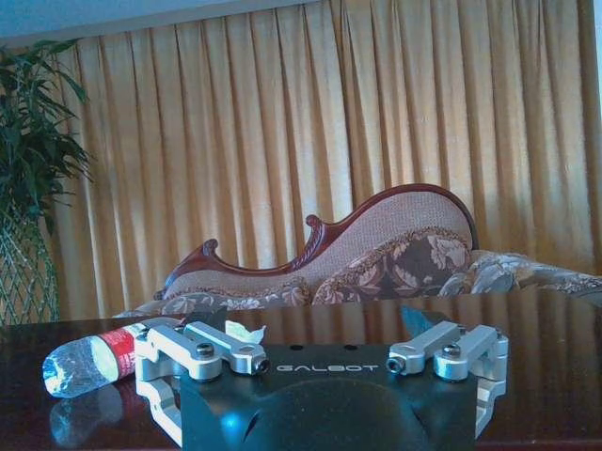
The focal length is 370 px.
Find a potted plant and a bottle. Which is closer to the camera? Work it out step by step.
Potted plant: pixel (40, 154), depth: about 189.3 cm
Bottle: pixel (90, 362), depth: about 44.1 cm
Depths: 44.1 < 189.3
Closer to the camera: bottle
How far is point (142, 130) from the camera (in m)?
2.552
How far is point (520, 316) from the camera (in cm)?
57.5
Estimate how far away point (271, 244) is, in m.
2.496
